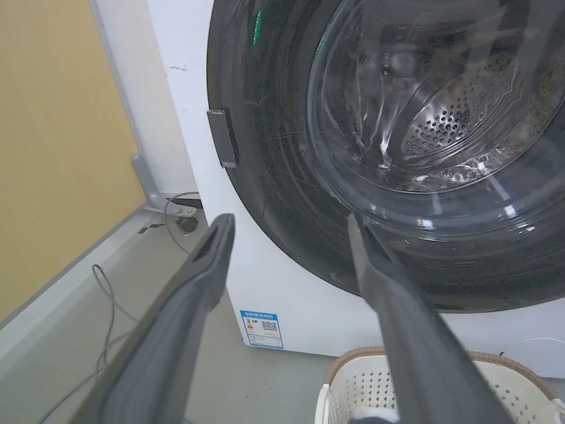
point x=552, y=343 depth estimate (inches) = 15.7
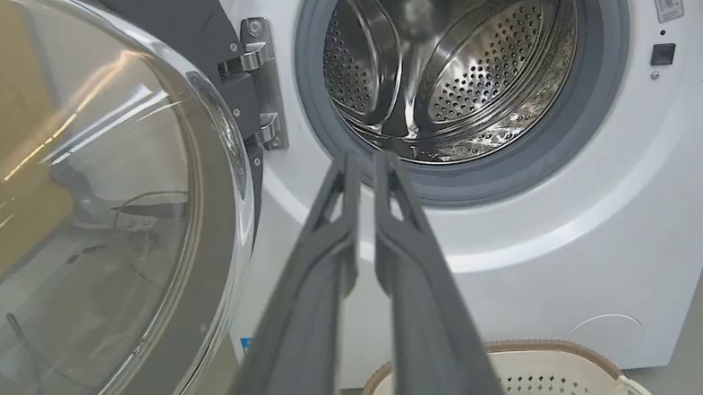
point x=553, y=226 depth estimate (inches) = 20.4
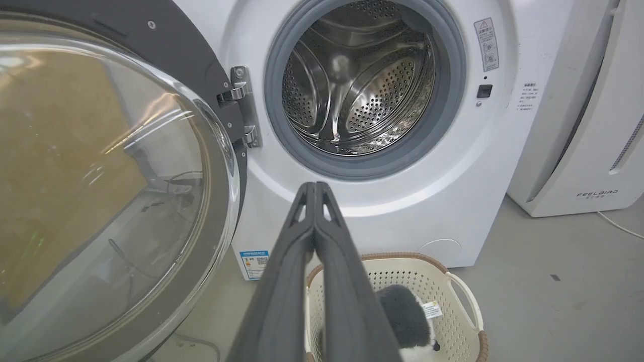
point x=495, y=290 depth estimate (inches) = 23.7
